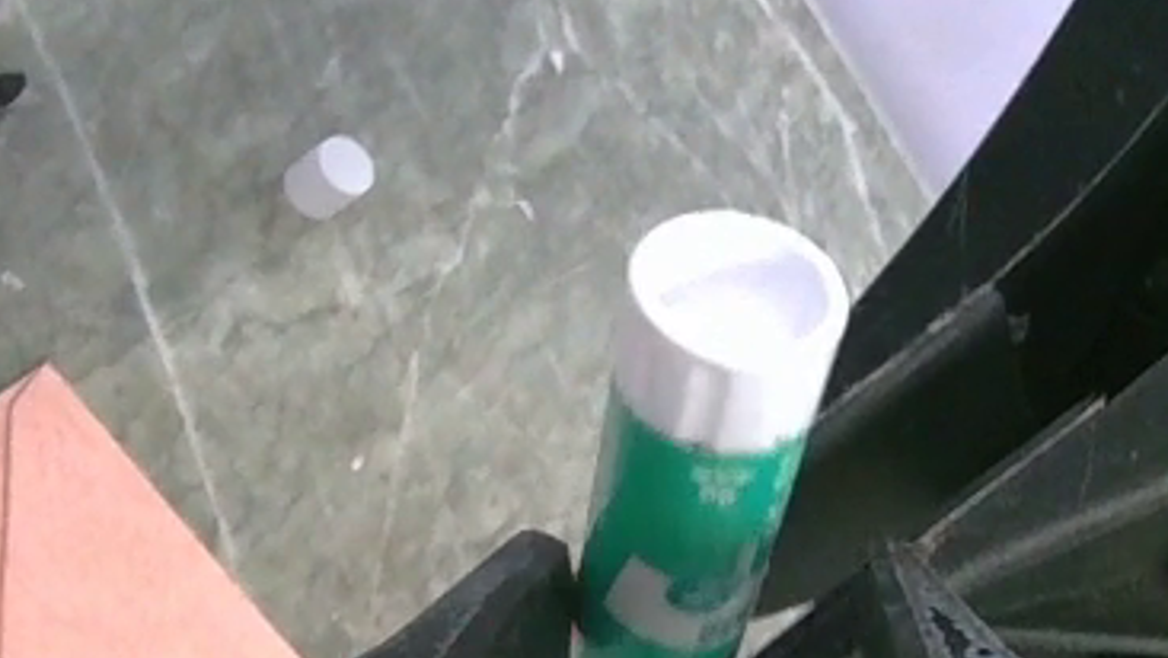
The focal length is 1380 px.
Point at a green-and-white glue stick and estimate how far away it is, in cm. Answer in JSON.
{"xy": [732, 317], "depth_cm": 11.7}
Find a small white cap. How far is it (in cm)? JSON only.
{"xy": [330, 180], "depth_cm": 42.2}
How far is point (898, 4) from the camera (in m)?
0.749
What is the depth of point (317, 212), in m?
0.435
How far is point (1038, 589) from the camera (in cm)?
16.3
